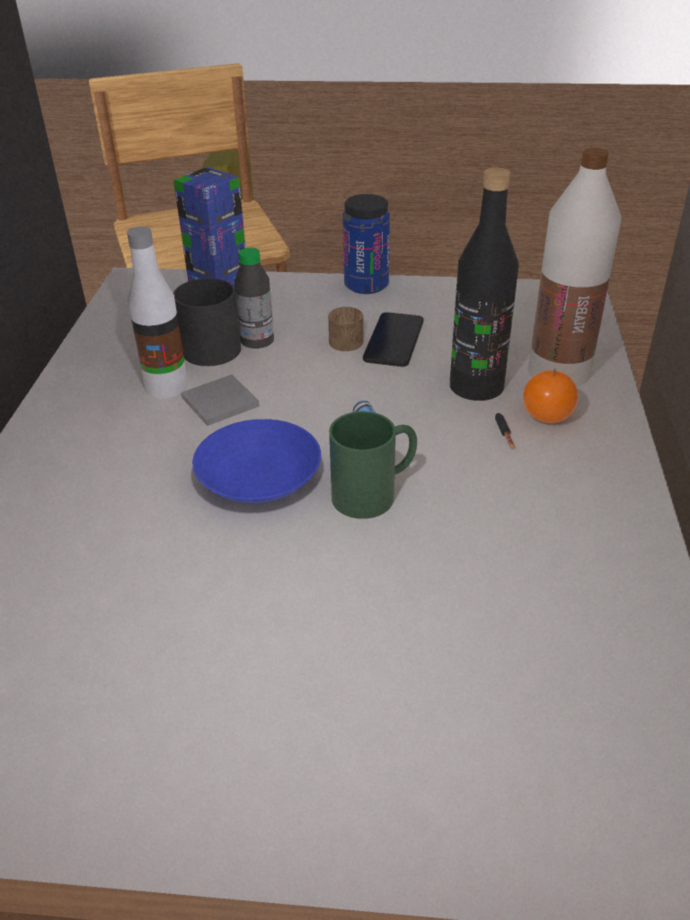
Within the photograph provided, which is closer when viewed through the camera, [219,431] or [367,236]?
[219,431]

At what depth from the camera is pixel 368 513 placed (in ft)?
3.202

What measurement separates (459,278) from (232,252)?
414 millimetres

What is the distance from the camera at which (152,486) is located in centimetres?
103.2

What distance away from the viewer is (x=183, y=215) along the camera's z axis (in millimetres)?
1291

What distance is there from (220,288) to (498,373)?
42.6 centimetres

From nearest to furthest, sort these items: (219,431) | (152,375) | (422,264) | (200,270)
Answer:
(219,431)
(152,375)
(200,270)
(422,264)

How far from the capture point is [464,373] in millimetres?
1143

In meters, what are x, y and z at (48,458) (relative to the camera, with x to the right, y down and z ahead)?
(-0.375, -0.002, 1.078)

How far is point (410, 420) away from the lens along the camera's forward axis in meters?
1.129

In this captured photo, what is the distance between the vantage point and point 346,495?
0.965m

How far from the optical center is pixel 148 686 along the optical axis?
804mm

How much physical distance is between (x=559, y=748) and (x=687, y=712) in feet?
0.422

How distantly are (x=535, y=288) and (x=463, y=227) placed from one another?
2.247 m

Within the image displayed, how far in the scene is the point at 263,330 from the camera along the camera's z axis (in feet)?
4.137

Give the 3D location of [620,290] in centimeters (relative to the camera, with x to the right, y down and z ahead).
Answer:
(100.1, -61.5, 309.2)

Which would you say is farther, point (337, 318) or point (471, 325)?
point (337, 318)
